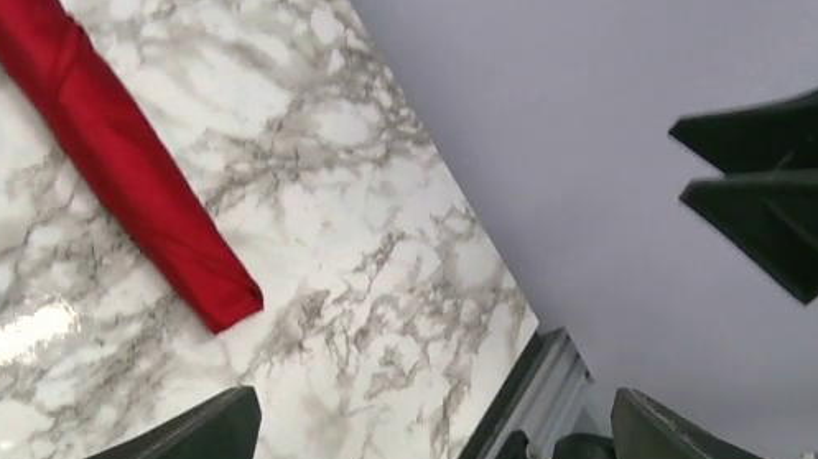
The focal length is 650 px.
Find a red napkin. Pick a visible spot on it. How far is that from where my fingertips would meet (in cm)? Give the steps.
Where the fingertips would meet: pixel (432, 402), depth ≈ 14.9 cm
Red napkin: pixel (40, 45), depth ≈ 40.0 cm
Ahead = object depth - fingertip depth = 40.0 - 14.9 = 25.1 cm
Right of the fingertips ≈ -25.7 cm
Down from the fingertips ≈ -19.2 cm
Straight-line distance = √(ahead² + right² + down²) = √(25.1² + (-25.7)² + (-19.2)²) = 40.7 cm
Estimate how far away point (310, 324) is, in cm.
54.3
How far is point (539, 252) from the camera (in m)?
0.838
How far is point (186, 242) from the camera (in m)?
0.445
